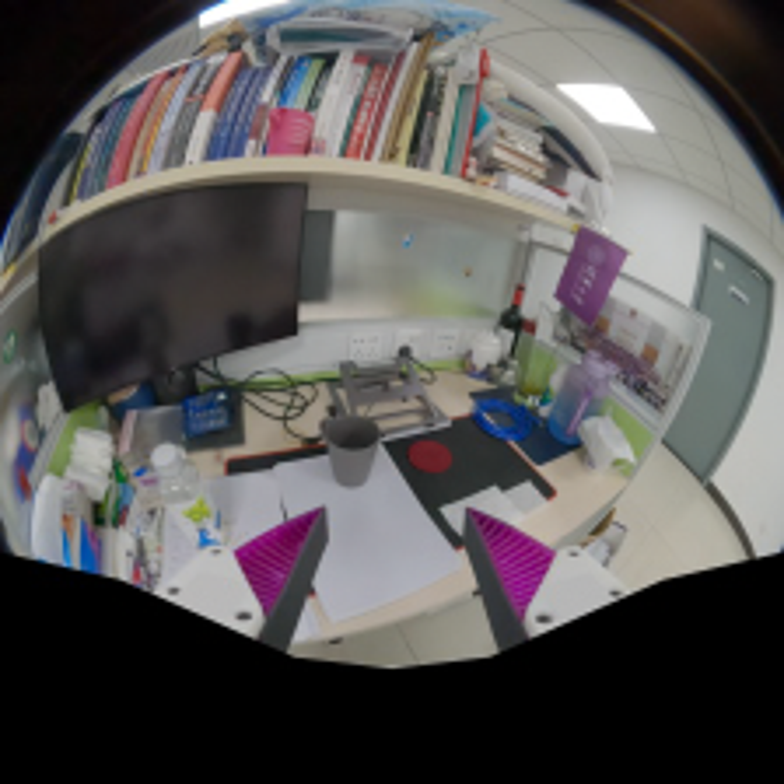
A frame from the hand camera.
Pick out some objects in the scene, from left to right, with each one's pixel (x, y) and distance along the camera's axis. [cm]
1. gray cup: [351, 442], 51.6 cm
2. white paper sheet: [383, 547], 40.6 cm
3. red round coaster: [428, 456], 58.0 cm
4. black desk mat: [481, 460], 59.0 cm
5. white paper sheet: [491, 502], 50.0 cm
6. blue cable coil: [523, 421], 71.3 cm
7. black desk mat: [540, 446], 64.2 cm
8. purple booklet: [596, 260], 48.5 cm

